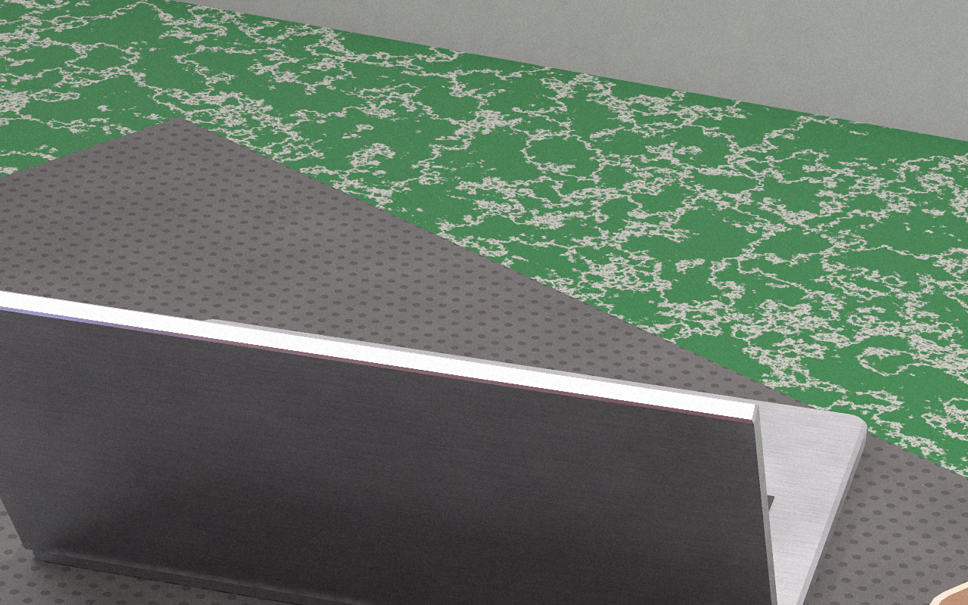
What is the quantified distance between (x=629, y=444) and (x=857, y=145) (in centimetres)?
260.8

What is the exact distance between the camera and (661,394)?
1.17 meters

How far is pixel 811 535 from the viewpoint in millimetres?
1408

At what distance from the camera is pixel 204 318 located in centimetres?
160.0

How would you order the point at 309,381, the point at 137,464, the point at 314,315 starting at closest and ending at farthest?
the point at 309,381
the point at 137,464
the point at 314,315

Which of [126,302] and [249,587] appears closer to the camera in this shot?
[249,587]

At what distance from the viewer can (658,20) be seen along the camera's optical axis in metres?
3.87

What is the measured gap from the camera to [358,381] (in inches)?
47.24

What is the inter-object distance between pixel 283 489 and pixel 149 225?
1.405ft

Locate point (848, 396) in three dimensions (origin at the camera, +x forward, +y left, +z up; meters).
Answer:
(3.222, -0.349, -0.090)

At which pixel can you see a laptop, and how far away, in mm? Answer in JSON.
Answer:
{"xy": [398, 470], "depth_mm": 1250}

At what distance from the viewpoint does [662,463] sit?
119.6 centimetres

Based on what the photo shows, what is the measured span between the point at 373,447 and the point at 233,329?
2.98 inches

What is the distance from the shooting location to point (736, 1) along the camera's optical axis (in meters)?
3.82

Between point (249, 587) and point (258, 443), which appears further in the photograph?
point (249, 587)

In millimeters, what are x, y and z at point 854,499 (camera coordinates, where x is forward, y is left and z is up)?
(1460, -161, -86)

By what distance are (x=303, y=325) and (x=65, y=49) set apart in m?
2.41

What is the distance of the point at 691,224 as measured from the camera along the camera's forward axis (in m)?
3.56
